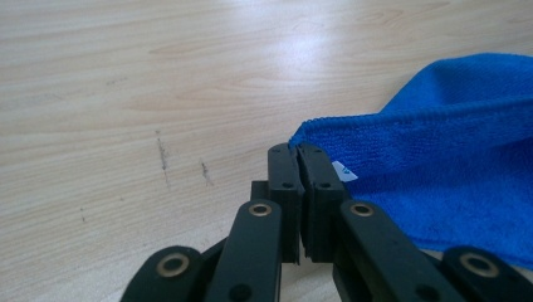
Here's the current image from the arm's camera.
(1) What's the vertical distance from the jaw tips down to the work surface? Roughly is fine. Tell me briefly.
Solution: I'd estimate 41 millimetres.
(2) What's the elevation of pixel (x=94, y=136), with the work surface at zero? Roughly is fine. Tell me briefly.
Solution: It's 0 millimetres up.
